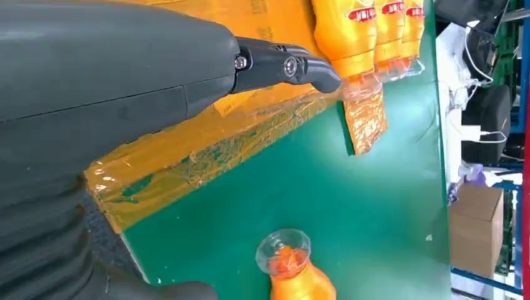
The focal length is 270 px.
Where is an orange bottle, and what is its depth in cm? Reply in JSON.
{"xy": [347, 27], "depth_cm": 32.2}
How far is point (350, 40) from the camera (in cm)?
32.6
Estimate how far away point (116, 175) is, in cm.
21.0
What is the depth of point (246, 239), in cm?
30.5
